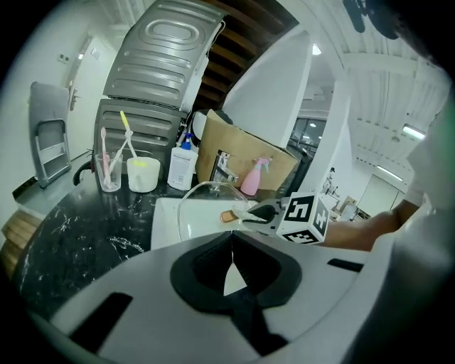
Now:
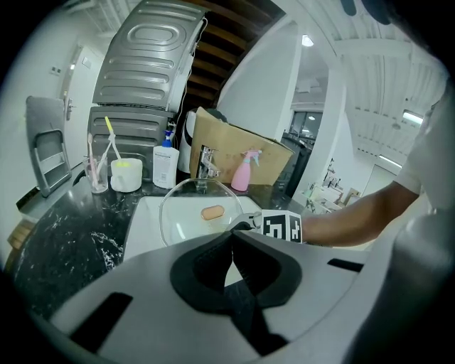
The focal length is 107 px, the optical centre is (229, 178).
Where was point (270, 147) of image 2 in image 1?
[278, 155]
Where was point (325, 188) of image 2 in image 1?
[323, 195]
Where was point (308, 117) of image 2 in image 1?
[309, 124]
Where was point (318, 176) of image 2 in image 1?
[318, 183]
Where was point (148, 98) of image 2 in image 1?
[162, 96]
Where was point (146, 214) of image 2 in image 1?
[162, 216]
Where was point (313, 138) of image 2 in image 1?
[313, 145]
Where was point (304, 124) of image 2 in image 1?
[305, 131]
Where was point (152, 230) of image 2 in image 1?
[170, 232]
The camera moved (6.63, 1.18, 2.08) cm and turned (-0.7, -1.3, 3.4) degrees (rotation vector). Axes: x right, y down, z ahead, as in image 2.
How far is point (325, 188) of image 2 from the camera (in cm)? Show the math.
In image 1: (323, 195)
Lens distortion: too large to triangulate
Depth ≈ 94.3 cm
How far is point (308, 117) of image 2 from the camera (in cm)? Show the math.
In image 1: (309, 124)
Lens distortion: too large to triangulate
Depth ≈ 407.4 cm
